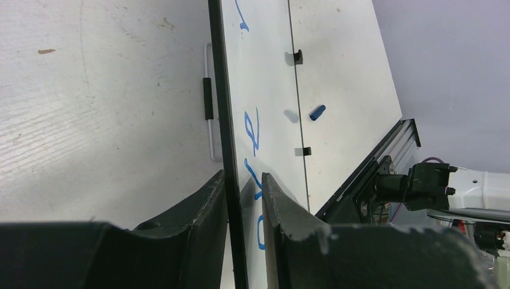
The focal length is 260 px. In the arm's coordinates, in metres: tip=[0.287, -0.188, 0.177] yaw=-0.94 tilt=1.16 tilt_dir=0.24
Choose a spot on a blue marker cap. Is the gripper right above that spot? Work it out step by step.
Blue marker cap: pixel (316, 114)
Going straight down, the gripper lands at: (244, 177)
Error right in the image ≈ 0.282 m
Error up in the image ≈ 0.117 m
Image right, in the arm's axes = (cos(yaw), sin(yaw)) = (cos(-0.94), sin(-0.94)) = (0.590, -0.808)
Image up, in the arm's axes = (-sin(yaw), cos(yaw)) = (0.808, 0.590)
Move = error right · image right + error up · image up = 0.282 · (0.590, -0.808) + 0.117 · (0.808, 0.590) = (0.261, -0.159) m
Target = tip + move = (0.287, -0.188) + (0.261, -0.159) = (0.548, -0.347) m
Distance to move = √(0.261² + (-0.159)²) = 0.306 m
Lined up (within 0.02 m)? 0.306 ≥ 0.02, so no
